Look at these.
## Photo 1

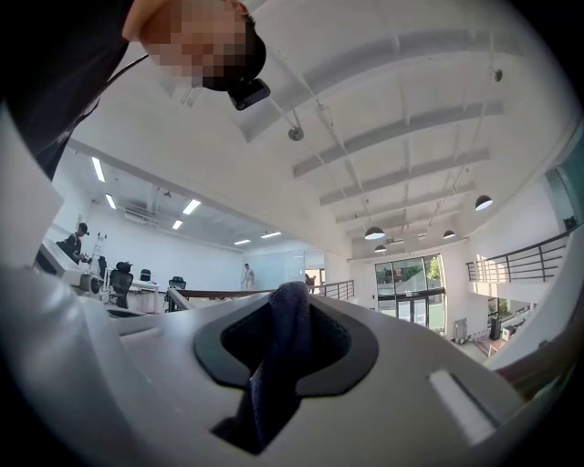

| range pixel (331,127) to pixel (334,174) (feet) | 4.4 |
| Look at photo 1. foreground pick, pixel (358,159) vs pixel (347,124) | pixel (347,124) |
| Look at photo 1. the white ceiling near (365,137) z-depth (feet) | 7.5 |
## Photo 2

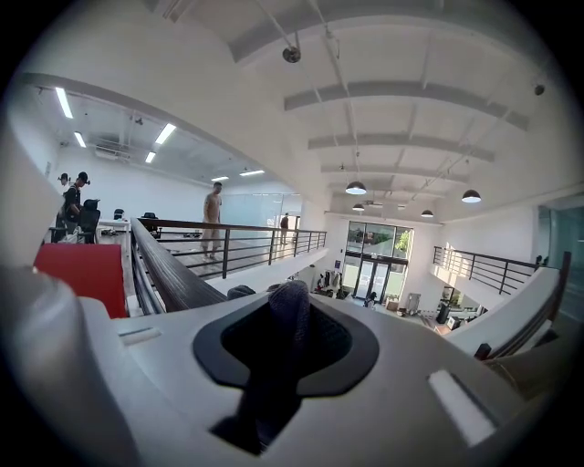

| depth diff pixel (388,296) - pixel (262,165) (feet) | 11.7 |
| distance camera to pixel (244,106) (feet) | 5.6 |
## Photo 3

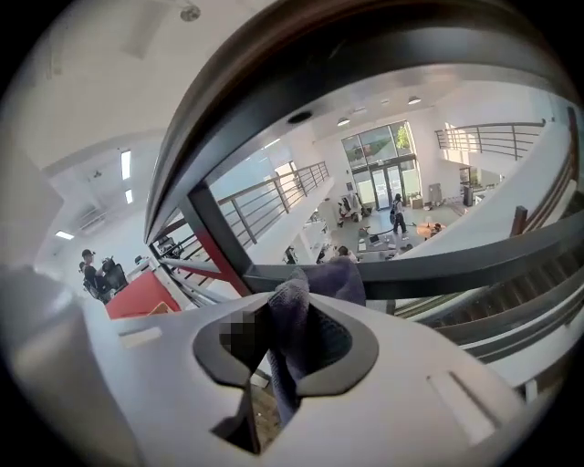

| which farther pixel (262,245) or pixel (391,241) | pixel (391,241) |
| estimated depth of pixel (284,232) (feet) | 8.7 |
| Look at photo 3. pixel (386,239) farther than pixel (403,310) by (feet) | 6.9 |
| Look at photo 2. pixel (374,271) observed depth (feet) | 21.3 |
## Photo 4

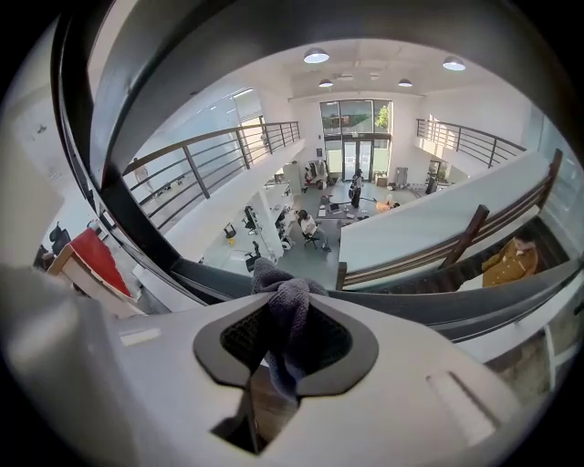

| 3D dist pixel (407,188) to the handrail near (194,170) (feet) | 29.1 |
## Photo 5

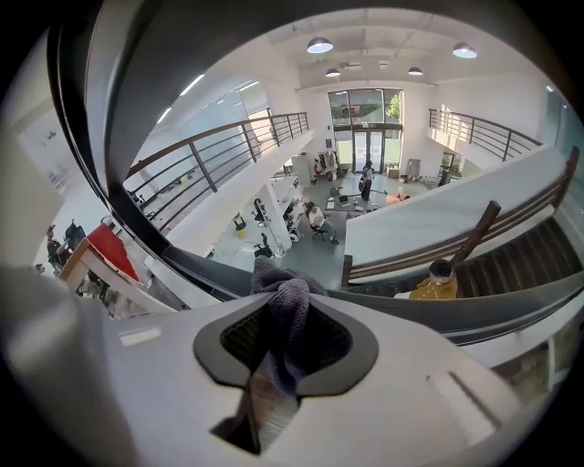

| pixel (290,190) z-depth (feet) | 15.0 |
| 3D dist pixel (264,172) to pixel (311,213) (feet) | 6.0 |
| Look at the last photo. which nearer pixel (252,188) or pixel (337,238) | pixel (252,188) |
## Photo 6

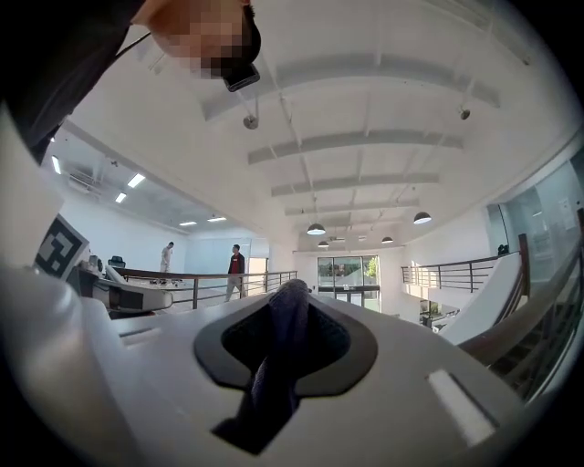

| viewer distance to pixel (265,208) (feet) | 13.8 |
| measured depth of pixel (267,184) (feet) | 13.7 |
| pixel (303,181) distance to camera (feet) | 13.3 |
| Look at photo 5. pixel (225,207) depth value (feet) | 6.3 |
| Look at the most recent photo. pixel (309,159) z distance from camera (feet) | 10.6 |
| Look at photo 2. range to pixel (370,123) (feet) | 8.2 |
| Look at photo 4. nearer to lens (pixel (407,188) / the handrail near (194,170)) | handrail near (194,170) |
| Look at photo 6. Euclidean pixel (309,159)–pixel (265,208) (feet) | 6.3 |
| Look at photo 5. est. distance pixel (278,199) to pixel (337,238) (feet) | 7.2 |
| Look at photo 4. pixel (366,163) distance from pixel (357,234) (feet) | 21.3 |
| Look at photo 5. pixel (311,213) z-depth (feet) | 13.0 |
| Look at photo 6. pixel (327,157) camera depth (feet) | 10.1 |
